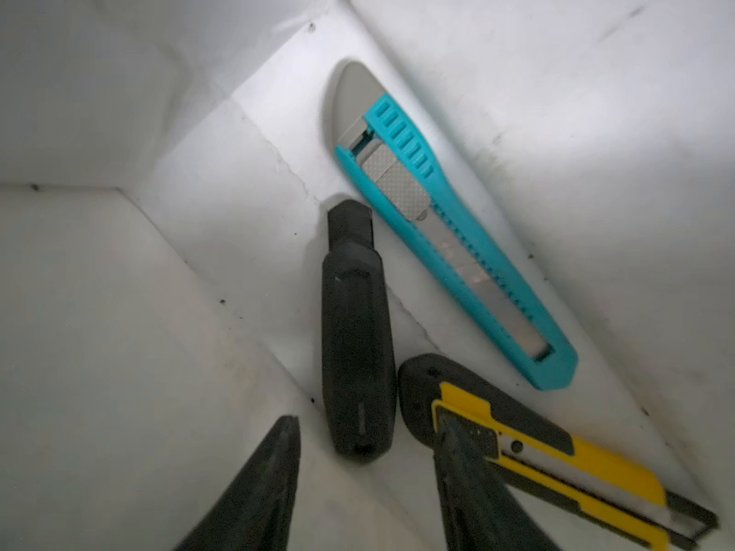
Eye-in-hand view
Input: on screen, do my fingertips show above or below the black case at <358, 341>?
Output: Below.
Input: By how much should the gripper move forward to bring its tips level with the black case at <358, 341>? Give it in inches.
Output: ~1.3 inches.
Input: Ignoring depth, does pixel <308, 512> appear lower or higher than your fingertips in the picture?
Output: Lower.
